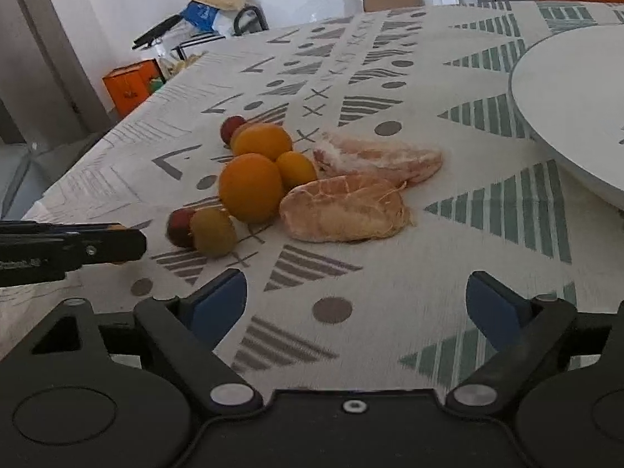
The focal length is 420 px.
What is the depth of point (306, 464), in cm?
4.3
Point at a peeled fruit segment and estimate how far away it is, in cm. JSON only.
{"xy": [338, 153], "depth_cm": 24.9}
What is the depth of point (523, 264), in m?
0.175
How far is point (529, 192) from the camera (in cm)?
20.6
